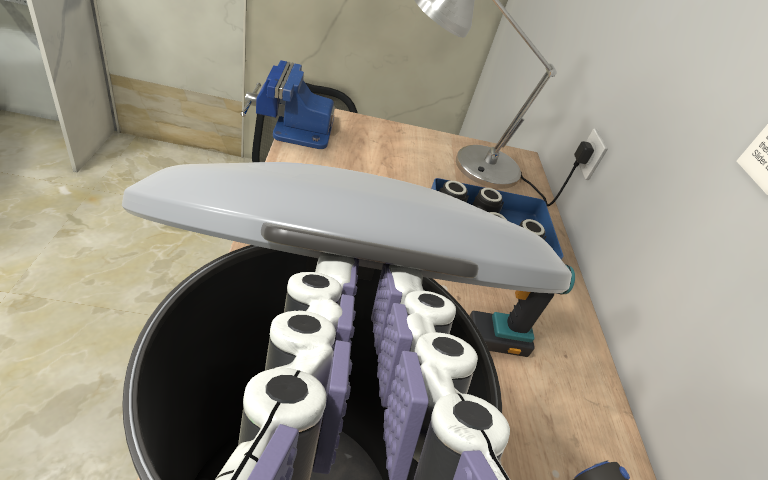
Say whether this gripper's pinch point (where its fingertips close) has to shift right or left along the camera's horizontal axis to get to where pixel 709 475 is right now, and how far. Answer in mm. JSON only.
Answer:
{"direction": "right", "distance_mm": 425}

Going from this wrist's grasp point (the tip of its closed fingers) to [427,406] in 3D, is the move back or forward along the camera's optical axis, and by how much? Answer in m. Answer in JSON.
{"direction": "back", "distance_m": 0.052}

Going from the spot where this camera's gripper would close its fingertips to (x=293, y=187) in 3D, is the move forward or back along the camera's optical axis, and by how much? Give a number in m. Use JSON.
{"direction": "forward", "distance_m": 0.036}

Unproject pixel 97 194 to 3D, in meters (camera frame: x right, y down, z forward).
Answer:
(-1.247, -0.198, 2.087)

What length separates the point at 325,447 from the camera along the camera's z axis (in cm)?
9.8

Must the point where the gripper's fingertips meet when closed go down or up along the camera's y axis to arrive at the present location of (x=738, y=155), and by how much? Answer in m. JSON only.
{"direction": "up", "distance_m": 0.140}

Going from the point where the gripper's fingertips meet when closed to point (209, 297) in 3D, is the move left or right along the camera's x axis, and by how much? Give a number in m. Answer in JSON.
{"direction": "left", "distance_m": 0.133}

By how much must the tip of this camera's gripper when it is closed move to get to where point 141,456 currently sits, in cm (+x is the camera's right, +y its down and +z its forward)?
(-12.6, 9.5, 11.2)

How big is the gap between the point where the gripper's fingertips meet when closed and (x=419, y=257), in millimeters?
24

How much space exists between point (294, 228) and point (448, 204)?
0.257 feet

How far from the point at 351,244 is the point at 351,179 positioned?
7.1 centimetres

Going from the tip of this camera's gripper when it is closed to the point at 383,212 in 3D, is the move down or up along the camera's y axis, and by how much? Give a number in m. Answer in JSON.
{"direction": "up", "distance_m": 0.033}

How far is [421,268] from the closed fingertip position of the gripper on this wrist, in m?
0.022

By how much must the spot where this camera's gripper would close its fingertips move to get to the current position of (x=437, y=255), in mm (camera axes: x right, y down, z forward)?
(24, -17, 14)

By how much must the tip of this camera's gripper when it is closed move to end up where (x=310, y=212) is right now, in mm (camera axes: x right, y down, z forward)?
(-21, -32, 25)

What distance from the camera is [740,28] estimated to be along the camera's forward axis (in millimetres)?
705

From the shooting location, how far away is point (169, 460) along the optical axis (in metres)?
0.424

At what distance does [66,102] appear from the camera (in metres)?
1.977

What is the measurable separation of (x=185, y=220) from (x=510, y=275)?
12.7cm

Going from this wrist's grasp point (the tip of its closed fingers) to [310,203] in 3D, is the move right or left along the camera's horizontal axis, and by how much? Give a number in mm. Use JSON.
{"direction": "left", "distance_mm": 22}
